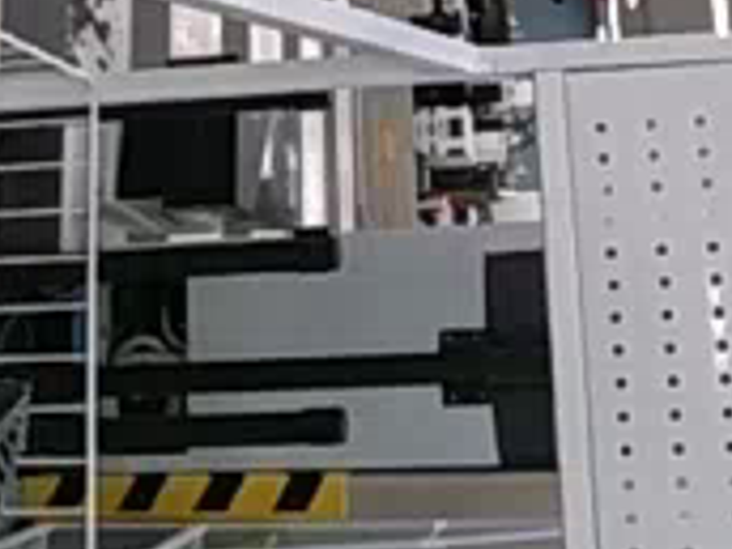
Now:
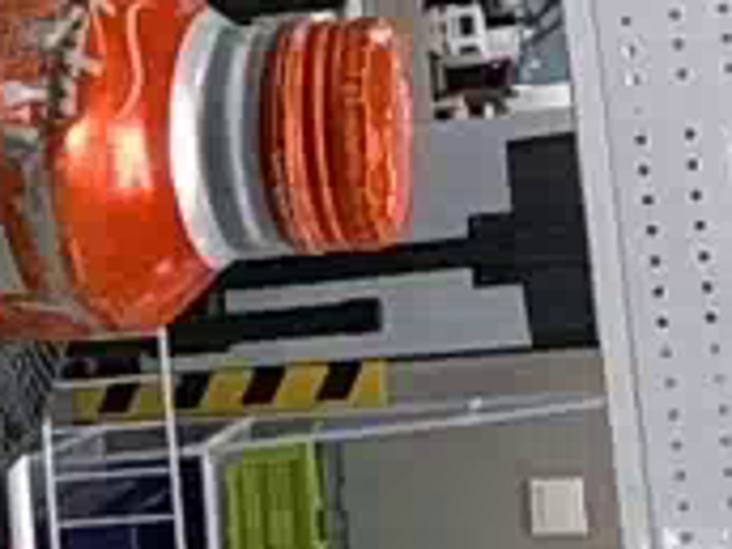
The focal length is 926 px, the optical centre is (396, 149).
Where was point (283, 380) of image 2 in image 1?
[240, 488]
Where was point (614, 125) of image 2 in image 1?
[586, 267]
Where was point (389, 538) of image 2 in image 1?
out of view
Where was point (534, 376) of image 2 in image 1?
[500, 499]
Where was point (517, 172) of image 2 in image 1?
[493, 287]
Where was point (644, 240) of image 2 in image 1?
[613, 393]
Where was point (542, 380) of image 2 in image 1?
[509, 504]
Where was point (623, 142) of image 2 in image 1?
[594, 286]
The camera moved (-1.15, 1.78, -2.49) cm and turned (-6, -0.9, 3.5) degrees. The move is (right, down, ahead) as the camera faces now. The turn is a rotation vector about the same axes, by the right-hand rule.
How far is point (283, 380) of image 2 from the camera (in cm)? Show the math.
In image 1: (240, 488)
Lens distortion: small
Corrected for the turn = (240, 488) rotated by (6, 0.9, -3.5) degrees = (277, 389)
Shift in y = 389 − 380 = 9 px, too small to triangulate
Estimated depth ≈ 216.6 cm
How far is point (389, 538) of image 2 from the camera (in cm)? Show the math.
In image 1: out of view, so can't triangulate
Estimated depth ≈ 211.8 cm
